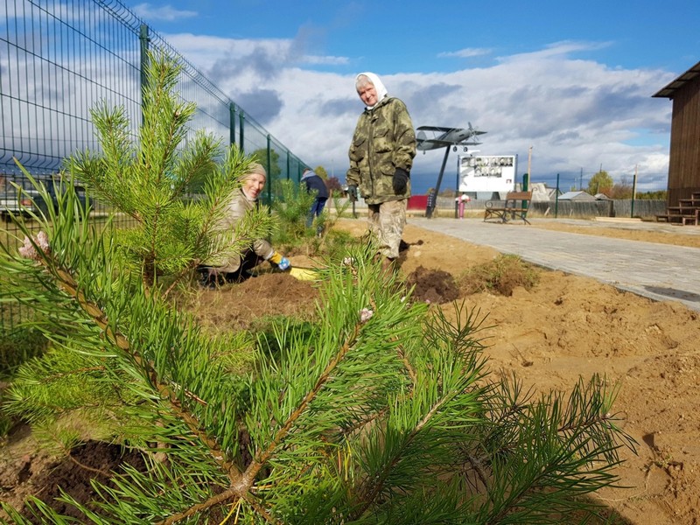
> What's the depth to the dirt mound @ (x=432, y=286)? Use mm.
4397
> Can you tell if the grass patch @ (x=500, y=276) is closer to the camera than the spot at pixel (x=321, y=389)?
No.
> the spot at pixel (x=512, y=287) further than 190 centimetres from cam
Yes.
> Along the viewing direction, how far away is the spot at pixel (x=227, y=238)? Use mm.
1980
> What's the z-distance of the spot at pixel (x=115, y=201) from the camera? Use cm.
188.8
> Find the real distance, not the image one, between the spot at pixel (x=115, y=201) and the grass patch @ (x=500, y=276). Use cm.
318.6
